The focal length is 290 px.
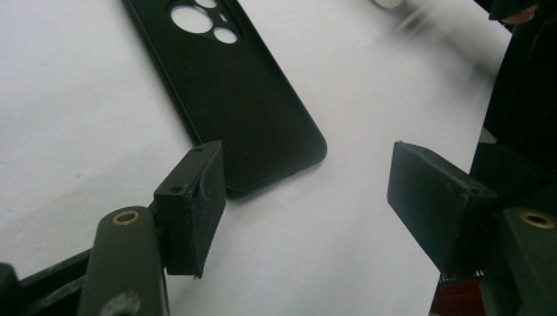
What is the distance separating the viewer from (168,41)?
0.185m

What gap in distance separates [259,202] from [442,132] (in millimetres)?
195

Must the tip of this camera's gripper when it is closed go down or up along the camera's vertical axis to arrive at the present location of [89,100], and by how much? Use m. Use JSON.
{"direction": "up", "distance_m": 0.032}

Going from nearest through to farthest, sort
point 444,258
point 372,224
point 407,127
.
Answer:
point 444,258 → point 372,224 → point 407,127

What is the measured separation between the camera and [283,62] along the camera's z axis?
21.9 centimetres

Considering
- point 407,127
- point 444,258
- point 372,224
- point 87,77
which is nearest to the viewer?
point 444,258

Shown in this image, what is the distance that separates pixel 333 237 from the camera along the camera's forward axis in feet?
0.546

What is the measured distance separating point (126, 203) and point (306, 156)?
0.342ft

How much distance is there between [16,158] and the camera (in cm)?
12.4

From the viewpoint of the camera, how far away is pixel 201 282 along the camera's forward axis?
0.130m

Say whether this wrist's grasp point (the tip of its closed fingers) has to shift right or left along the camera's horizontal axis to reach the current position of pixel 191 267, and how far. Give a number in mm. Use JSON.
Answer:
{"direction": "left", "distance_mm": 33}

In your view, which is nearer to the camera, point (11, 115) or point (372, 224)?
point (11, 115)

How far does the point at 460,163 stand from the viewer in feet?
0.814

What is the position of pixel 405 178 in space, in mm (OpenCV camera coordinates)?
(43, 7, 96)

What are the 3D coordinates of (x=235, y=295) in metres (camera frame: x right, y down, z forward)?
(-0.020, 0.064, 0.133)

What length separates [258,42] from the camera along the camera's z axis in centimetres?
21.5

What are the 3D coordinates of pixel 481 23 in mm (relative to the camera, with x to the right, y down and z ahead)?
(305, -203, 425)

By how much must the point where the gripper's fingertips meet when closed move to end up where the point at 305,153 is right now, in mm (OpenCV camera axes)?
(7, -5, 71)

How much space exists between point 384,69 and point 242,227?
20.8 cm

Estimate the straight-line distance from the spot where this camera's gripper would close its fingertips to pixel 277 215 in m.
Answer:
0.058

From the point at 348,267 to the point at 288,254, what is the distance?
0.038 m

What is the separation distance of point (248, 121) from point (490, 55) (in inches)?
15.19

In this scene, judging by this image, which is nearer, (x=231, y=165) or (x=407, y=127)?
(x=231, y=165)

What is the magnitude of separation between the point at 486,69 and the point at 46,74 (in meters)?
0.444

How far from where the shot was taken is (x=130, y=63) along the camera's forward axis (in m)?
0.168

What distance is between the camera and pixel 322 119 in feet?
0.682

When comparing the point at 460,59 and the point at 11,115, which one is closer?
the point at 11,115
